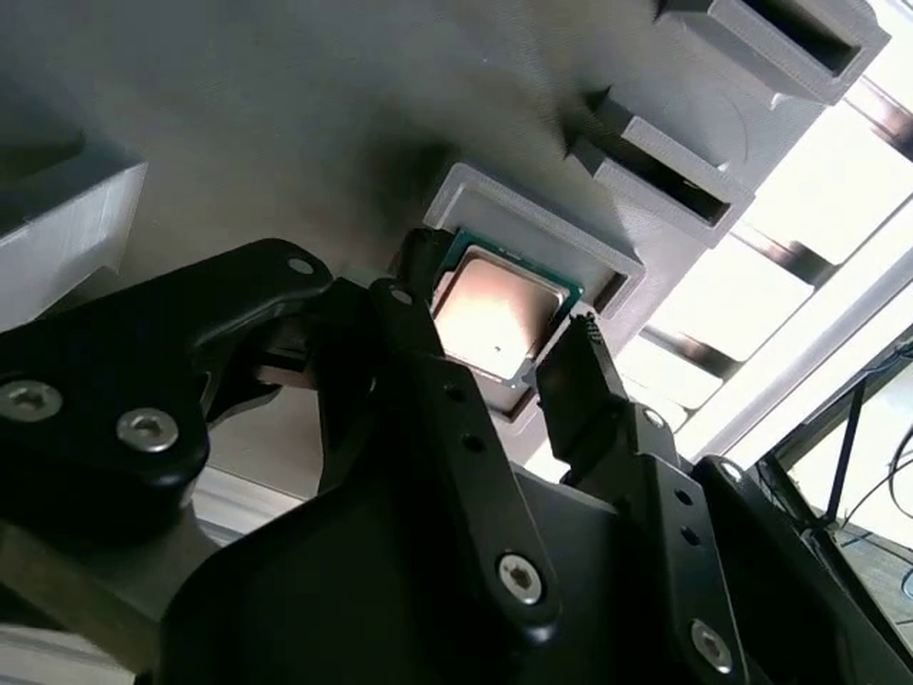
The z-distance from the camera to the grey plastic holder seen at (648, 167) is 13.1 cm.
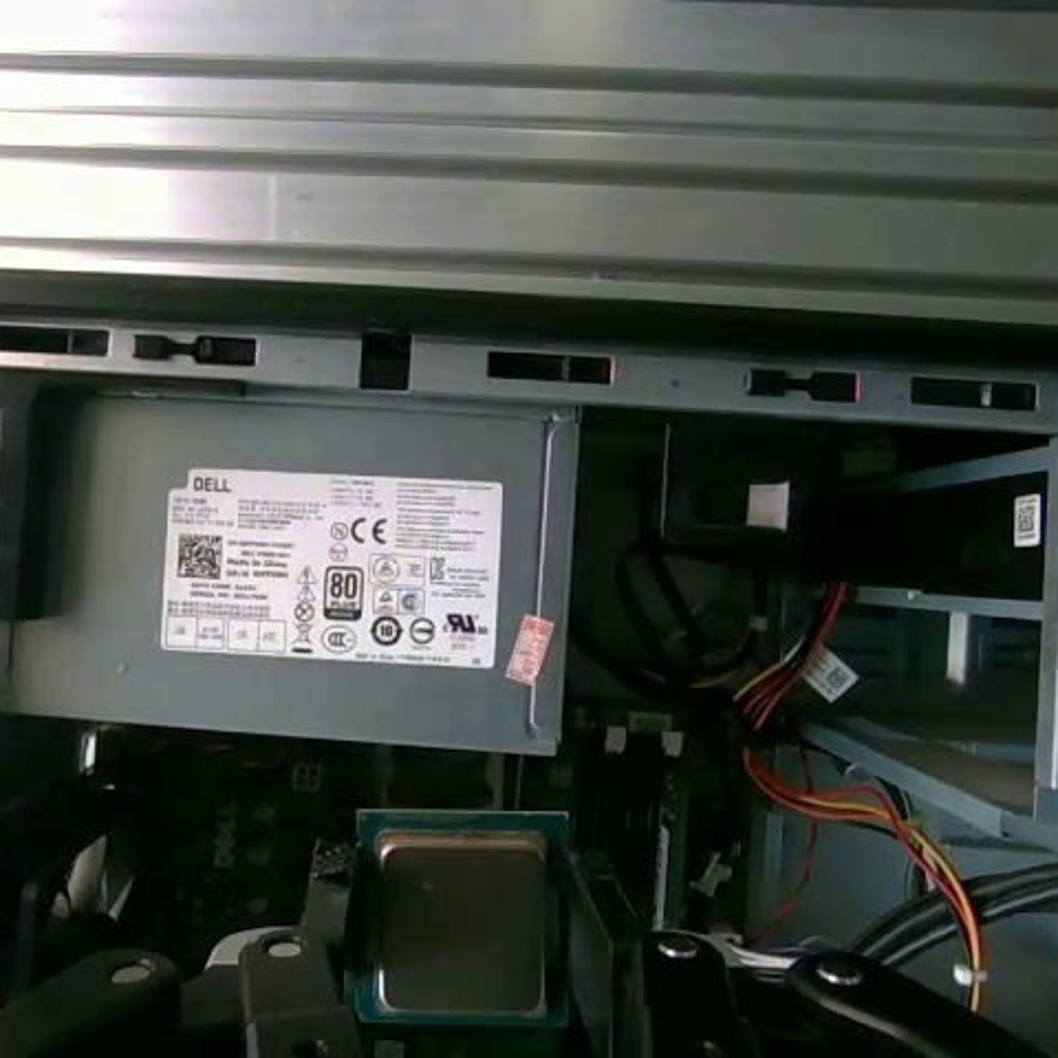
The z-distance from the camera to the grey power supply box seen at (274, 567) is 20.3 cm.
